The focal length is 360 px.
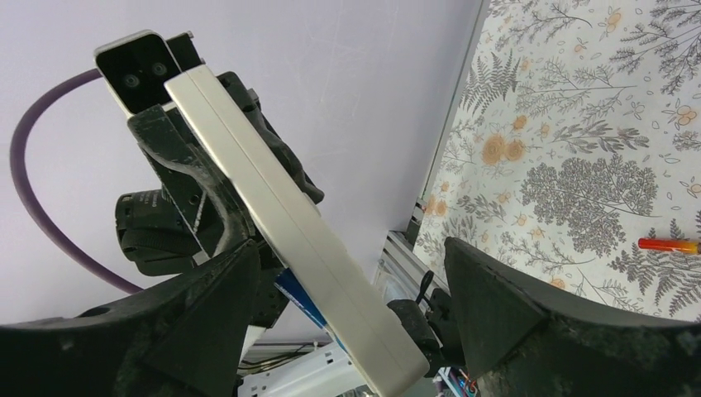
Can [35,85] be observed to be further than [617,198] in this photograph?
Yes

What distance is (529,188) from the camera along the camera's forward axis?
1.498 feet

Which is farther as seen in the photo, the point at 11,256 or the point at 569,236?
the point at 11,256

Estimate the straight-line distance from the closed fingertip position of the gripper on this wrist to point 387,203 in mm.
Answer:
616

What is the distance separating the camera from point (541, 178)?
44.1 centimetres

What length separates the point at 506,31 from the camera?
0.534 m

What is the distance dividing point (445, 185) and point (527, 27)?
0.262m

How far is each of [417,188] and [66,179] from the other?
61.4cm

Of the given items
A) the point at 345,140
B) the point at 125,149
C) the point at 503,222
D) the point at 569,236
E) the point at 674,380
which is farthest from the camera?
the point at 345,140

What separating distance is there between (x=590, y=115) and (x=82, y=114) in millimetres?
691

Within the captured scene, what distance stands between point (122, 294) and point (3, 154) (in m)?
0.287

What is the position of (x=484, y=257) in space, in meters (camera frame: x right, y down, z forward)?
(0.042, 0.018, 0.116)

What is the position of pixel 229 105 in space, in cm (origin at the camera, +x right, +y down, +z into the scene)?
(-5.0, -3.9, 14.2)

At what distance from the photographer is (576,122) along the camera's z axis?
408 mm

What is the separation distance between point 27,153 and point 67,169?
2.06 inches

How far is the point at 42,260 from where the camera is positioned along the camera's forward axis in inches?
23.23

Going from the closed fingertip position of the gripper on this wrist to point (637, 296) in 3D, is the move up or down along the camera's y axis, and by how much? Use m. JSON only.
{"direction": "down", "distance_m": 0.069}

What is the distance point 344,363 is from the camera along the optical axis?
437 millimetres

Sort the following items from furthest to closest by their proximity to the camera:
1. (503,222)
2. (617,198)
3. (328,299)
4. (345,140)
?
1. (345,140)
2. (503,222)
3. (617,198)
4. (328,299)

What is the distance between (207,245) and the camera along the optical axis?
19.4 centimetres

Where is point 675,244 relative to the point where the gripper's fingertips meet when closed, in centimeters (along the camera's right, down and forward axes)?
(27.4, 1.7, 15.1)

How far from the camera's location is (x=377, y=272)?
2.641ft

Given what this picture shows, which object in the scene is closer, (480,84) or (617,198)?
(617,198)

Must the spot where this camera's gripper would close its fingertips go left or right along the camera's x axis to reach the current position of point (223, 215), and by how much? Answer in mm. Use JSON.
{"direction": "left", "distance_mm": 50}

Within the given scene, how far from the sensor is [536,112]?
1.522 ft

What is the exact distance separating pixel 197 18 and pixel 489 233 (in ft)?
1.781

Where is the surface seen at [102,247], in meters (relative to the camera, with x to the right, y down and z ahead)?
(-0.437, 0.078, 0.614)
